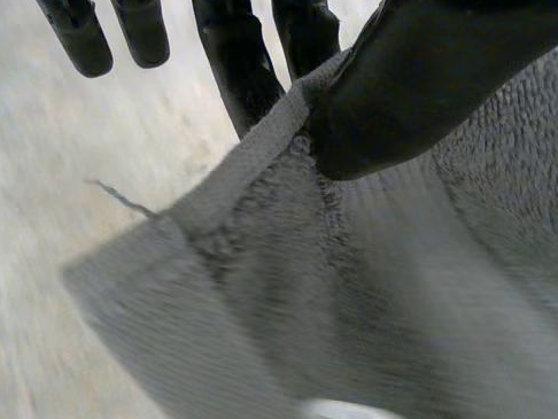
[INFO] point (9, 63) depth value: 712mm
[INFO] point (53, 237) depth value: 624mm
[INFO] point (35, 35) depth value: 731mm
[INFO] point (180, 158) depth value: 669mm
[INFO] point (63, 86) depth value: 703mm
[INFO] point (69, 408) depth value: 551mm
